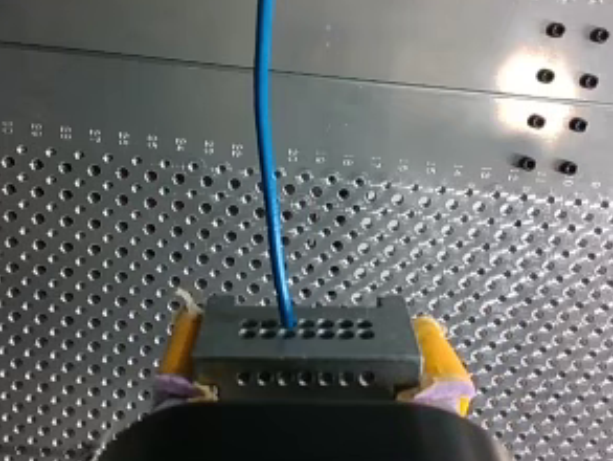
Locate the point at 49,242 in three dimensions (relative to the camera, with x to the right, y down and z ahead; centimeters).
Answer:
(-19.0, 0.9, 46.5)

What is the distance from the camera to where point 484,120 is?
0.447 metres

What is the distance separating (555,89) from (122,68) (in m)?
0.299

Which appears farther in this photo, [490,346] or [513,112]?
[490,346]

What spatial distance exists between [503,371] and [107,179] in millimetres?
341

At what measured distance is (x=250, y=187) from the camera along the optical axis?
45.7 centimetres

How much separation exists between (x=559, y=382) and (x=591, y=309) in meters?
0.066

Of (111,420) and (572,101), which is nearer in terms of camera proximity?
(572,101)

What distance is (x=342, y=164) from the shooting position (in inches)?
17.87

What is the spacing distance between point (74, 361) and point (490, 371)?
1.087ft

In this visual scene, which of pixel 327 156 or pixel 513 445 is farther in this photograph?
pixel 513 445

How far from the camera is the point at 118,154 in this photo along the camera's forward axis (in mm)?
448

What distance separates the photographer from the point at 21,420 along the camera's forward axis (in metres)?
0.508

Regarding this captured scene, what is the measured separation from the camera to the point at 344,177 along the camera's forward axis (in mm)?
457

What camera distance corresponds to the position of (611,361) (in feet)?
1.667

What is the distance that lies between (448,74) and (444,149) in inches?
2.05

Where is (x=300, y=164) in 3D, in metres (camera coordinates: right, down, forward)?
(-0.005, -0.047, 0.453)

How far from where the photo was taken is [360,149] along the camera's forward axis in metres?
0.451

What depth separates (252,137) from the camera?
44.7 centimetres

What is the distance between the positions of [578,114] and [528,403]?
0.233 metres

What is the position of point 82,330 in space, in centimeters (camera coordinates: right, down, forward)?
(-17.3, 7.7, 48.6)
